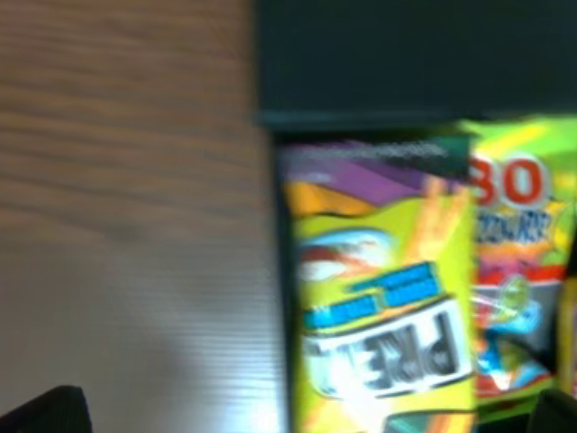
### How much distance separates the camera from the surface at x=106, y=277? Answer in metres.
From the viewpoint of this photo, the surface at x=106, y=277 is 0.260 m away.

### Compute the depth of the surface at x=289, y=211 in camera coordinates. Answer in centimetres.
Relative to the camera, the surface at x=289, y=211 sits at a depth of 19.1 cm.

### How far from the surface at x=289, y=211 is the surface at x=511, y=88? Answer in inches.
The 3D distance between the surface at x=511, y=88 and the surface at x=289, y=211 comes to 3.5 in.

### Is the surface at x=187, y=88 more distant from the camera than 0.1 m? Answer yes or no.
Yes.

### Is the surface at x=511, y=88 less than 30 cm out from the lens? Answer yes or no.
Yes.

